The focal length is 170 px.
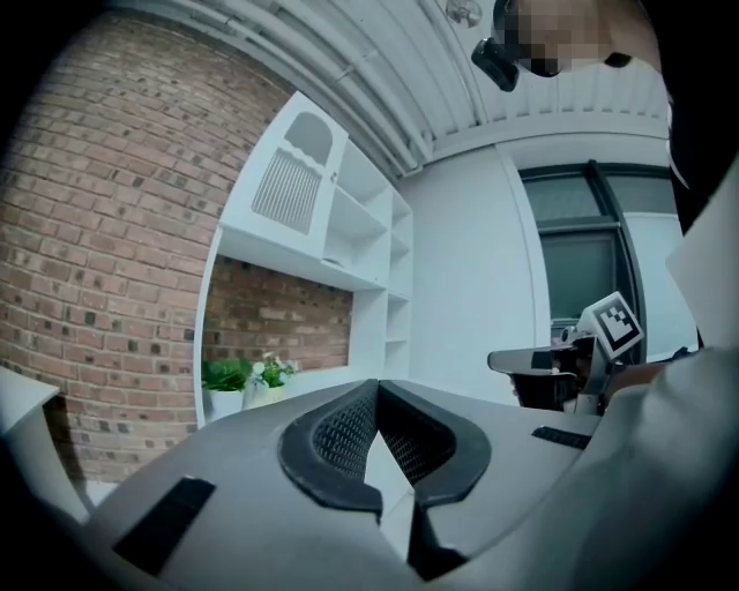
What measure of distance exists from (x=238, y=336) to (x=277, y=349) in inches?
7.15

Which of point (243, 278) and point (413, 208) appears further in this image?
point (413, 208)

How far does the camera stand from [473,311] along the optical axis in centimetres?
109.9

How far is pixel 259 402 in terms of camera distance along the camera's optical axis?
463mm

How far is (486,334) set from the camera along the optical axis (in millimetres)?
1023

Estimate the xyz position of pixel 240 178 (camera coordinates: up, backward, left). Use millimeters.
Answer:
(288, -323, 330)

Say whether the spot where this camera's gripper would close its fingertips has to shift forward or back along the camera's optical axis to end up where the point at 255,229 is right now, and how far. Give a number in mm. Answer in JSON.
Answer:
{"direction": "forward", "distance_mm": 256}

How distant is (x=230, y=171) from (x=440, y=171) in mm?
1707

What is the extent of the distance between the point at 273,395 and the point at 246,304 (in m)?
0.36

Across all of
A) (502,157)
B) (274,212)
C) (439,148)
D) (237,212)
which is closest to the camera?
(237,212)

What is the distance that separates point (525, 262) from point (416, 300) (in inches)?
33.33

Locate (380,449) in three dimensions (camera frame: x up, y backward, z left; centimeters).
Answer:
(-39.8, -35.5, -1.7)

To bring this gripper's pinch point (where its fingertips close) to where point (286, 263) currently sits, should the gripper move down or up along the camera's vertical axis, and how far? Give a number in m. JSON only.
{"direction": "up", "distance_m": 0.158}

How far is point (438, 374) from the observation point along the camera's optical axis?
3.748 feet

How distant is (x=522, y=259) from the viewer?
0.97m

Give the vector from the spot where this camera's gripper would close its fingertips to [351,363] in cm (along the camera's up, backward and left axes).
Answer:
(-32.7, -80.0, 12.8)

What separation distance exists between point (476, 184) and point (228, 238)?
172.4cm

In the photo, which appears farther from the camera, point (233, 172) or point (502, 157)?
point (502, 157)

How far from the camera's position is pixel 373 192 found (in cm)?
101.0

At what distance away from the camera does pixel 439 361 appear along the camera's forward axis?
1.16 m

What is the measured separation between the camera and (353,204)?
715 millimetres

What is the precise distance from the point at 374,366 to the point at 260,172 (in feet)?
2.89

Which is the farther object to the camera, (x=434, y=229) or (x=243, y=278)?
(x=434, y=229)

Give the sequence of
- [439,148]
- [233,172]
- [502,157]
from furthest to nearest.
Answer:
[439,148] → [502,157] → [233,172]

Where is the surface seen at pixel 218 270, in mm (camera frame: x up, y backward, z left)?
(85, -518, 573)

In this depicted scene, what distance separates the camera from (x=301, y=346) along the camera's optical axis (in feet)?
2.61

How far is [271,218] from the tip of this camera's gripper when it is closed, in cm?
48.1
